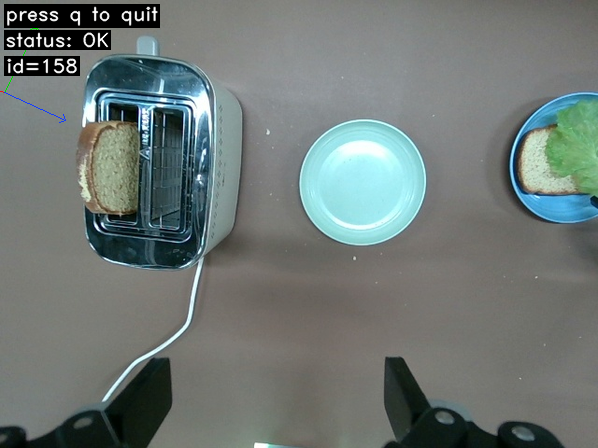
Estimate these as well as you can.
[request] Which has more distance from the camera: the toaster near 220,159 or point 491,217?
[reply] point 491,217
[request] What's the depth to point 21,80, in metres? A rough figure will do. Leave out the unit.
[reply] 0.58
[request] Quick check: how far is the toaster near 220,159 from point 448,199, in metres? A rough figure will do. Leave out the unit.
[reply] 0.37
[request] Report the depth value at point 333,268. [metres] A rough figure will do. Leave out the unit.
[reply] 0.62
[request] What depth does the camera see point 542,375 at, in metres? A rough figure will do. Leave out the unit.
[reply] 0.65
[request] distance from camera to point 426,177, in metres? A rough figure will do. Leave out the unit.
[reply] 0.59
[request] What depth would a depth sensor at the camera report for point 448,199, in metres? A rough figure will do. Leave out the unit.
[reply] 0.59
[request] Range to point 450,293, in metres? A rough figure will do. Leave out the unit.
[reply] 0.62
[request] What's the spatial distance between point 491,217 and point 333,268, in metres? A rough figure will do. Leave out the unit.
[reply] 0.28
